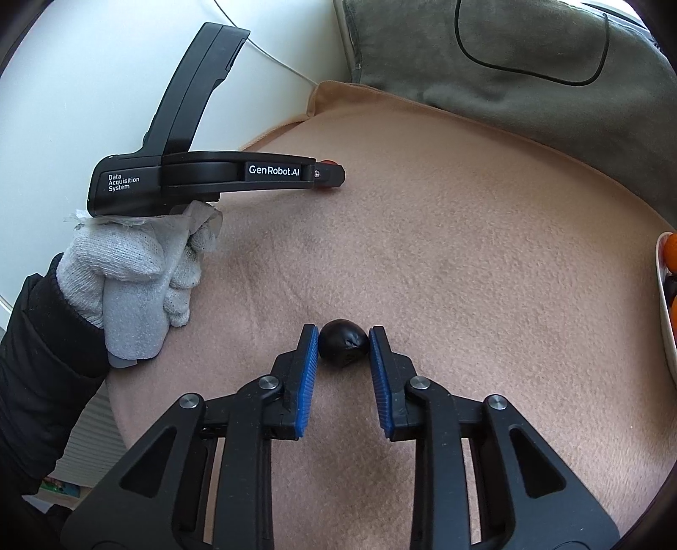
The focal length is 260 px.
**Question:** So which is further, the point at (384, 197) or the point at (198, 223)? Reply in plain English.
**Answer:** Comparing how far the point at (384, 197) and the point at (198, 223) are from the camera, the farther is the point at (384, 197).

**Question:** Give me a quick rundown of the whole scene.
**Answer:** A black gripper with blue pads has a small round dark object between its jaws, above a tan cloth-covered surface. On the left, a hand in a knit glove and dark sleeve holds a black device. A dish with orange and dark items is partly visible at the right edge, and there's grey fabric at the back.

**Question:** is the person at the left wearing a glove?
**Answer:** Yes, a light grey one.

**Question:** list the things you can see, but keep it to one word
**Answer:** Gripper

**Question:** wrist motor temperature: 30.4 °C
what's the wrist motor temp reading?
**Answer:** 30.4 °C

